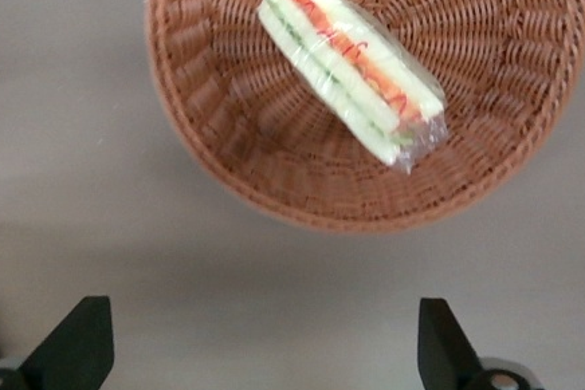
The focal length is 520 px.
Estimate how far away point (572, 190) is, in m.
0.45
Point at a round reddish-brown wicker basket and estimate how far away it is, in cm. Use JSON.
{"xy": [507, 145], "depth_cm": 38.2}
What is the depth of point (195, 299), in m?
0.49
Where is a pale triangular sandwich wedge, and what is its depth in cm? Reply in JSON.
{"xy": [352, 69], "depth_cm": 31.0}
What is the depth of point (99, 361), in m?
0.14
